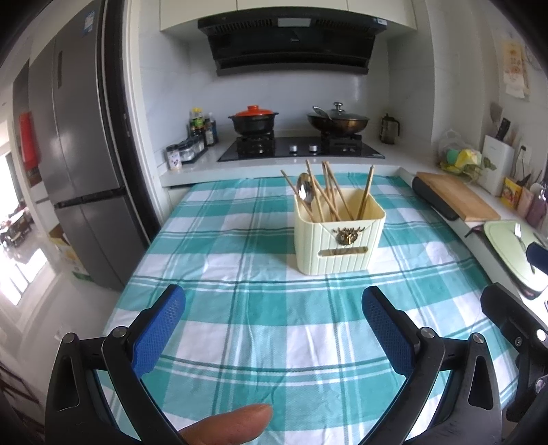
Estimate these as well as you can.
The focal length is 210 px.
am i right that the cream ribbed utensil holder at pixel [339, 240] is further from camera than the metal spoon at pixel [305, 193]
no
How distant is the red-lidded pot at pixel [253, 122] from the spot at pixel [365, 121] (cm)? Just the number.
53.7
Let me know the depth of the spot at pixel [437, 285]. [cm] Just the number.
33.3
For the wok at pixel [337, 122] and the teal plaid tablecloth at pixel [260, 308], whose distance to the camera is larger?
wok
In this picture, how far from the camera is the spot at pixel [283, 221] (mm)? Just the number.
562
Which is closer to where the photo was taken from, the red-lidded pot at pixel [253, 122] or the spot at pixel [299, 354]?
spot at pixel [299, 354]
